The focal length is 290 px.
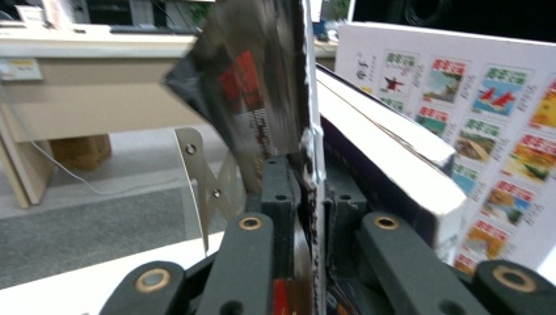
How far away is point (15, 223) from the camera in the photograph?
1232 mm

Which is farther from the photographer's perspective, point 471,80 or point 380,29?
point 380,29

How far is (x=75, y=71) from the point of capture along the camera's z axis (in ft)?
3.750

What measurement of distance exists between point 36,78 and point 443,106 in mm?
1407

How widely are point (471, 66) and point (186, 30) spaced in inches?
64.34

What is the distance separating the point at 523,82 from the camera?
17.7cm

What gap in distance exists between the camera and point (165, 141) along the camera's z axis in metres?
2.045

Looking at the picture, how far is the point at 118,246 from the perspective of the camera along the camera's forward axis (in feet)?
3.869

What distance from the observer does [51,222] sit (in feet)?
4.127

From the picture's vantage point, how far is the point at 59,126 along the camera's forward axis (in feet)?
4.007

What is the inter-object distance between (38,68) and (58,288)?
45.73 inches

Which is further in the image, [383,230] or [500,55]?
[500,55]

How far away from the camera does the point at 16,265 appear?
105.7cm

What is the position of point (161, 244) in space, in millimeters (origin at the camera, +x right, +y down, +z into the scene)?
(-495, 372, 1211)

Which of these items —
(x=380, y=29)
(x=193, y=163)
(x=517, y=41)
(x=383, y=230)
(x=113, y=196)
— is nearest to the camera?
(x=383, y=230)

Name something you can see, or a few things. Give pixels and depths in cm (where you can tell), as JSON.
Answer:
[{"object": "thin dark magazine", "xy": [262, 99]}, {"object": "metal bookend", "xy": [197, 171], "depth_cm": 26.4}]

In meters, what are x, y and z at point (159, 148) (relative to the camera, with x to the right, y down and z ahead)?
(-0.808, -0.060, 1.935)

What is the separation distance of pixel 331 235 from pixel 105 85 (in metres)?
1.409
